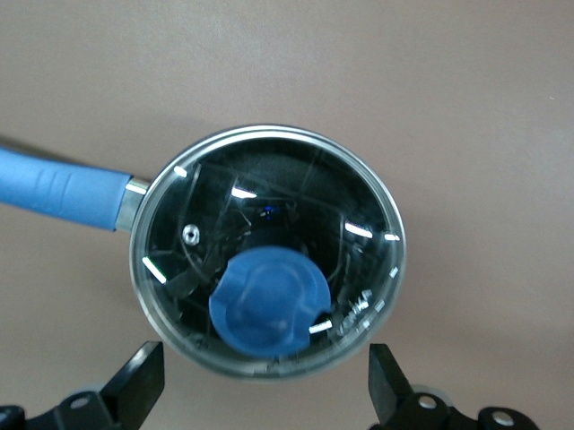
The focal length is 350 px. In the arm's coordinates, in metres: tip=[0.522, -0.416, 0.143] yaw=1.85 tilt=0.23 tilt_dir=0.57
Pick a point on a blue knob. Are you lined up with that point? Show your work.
Blue knob: at (266, 298)
Where the gripper would land: (267, 335)
Error right in the image ≈ 0.001 m
Error up in the image ≈ 0.018 m
Image right, in the arm's axes = (cos(yaw), sin(yaw)) = (cos(1.85), sin(1.85)) = (-0.276, 0.961)
Image up, in the arm's axes = (-sin(yaw), cos(yaw)) = (-0.961, -0.276)
Move = error right × image right + error up × image up = 0.001 × (-0.276, 0.961) + 0.018 × (-0.961, -0.276) = (-0.018, -0.004) m
Goal = tip + move = (0.522, -0.416) + (-0.018, -0.004) = (0.504, -0.420) m
Distance to move = √((-0.018)² + (-0.004)²) = 0.018 m
Lined up (within 0.02 m)? 0.018 < 0.02, so yes
